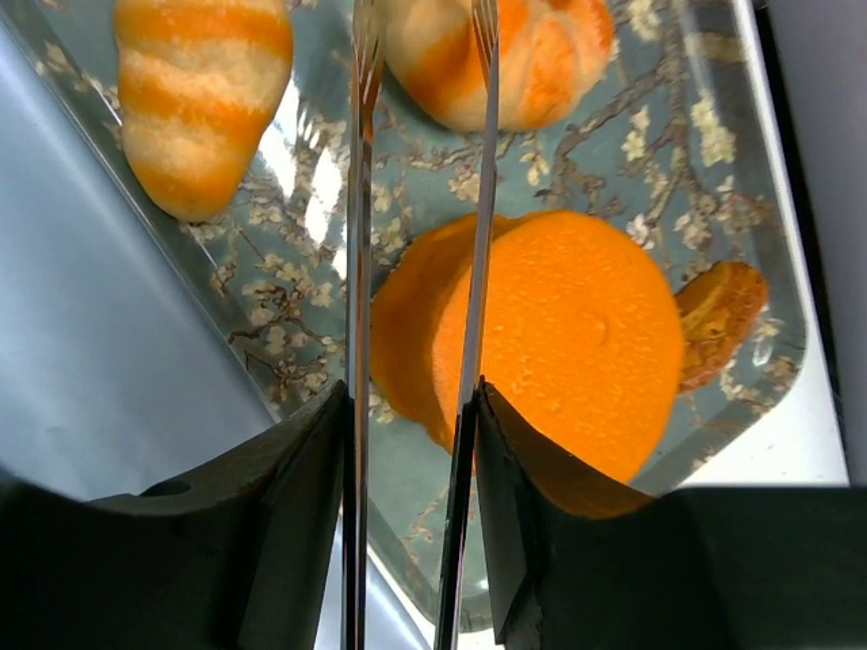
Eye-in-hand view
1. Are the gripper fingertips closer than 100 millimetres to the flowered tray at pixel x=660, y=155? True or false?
False.
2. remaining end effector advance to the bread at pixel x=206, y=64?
Roughly 10.5 centimetres.
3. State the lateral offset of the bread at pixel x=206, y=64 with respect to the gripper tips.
Left 7.3 centimetres.
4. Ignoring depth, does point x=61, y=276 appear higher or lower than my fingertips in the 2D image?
Higher.
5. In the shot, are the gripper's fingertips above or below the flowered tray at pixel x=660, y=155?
Below.
